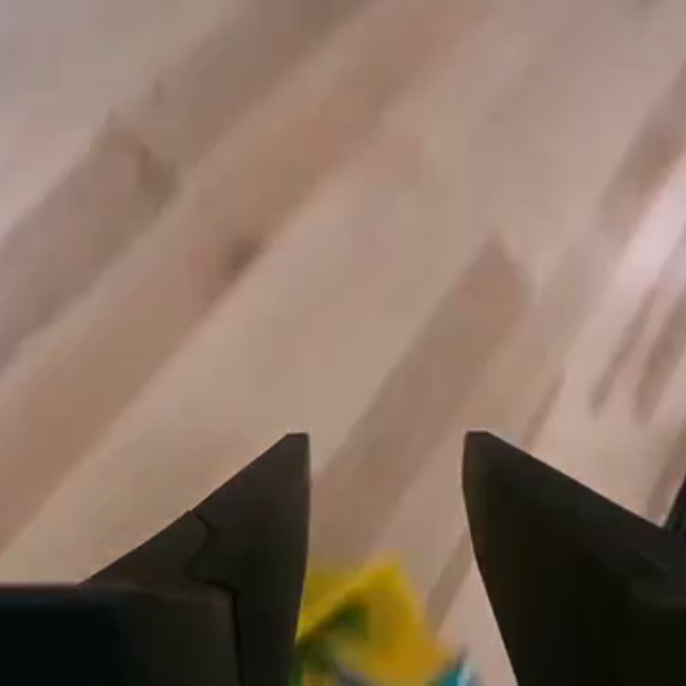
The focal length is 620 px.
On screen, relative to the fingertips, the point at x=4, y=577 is lower.
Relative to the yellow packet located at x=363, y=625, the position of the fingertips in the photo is higher.
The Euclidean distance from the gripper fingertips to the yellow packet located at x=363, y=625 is 0.15 meters.
